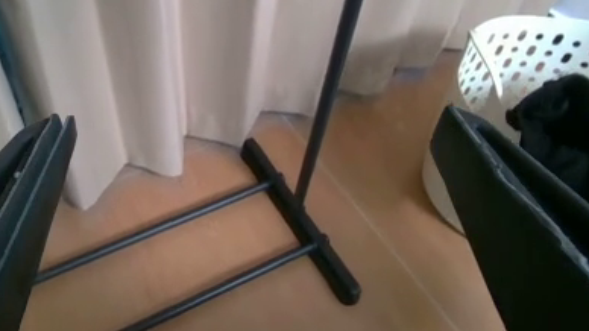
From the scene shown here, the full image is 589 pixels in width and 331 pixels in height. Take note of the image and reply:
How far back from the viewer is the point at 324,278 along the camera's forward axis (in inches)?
37.72

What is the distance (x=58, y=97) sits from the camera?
68.9 centimetres

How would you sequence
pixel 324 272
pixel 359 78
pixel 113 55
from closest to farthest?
pixel 113 55 < pixel 324 272 < pixel 359 78

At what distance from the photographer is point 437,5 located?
3.888 feet

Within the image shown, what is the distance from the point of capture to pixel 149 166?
984 mm

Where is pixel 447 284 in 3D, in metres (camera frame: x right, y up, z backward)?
(0.279, -0.222, -0.996)

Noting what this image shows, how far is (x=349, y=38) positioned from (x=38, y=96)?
0.45m

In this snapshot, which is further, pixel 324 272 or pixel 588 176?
pixel 324 272

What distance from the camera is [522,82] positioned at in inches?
44.54

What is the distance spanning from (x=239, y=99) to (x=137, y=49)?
27.8cm

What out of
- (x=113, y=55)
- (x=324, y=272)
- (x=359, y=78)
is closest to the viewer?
(x=113, y=55)

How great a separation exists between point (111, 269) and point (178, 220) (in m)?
0.16

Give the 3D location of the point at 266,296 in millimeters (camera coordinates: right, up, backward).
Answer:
(-55, -238, -917)

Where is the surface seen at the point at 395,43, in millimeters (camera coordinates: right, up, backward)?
(220, 276, -1156)

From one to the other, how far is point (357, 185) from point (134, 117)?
1.644 ft

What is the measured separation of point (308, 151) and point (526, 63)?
543mm

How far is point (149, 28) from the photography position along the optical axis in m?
0.71

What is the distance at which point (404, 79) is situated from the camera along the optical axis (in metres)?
1.37

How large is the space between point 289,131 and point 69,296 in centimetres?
60.0

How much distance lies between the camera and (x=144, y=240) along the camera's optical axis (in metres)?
0.94

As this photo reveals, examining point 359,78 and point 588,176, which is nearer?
point 588,176

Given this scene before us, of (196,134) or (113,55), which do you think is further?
(196,134)

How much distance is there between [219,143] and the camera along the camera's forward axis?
1.10m
